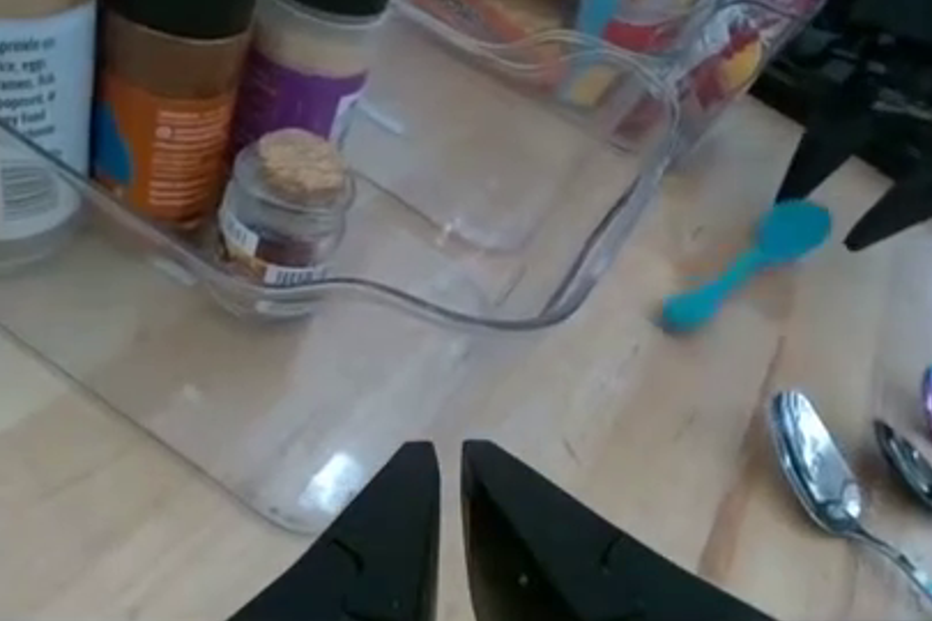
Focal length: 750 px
> With the gripper opened to 3 inches, will the jar seen at x=288, y=196 fit between the fingers?
Yes.
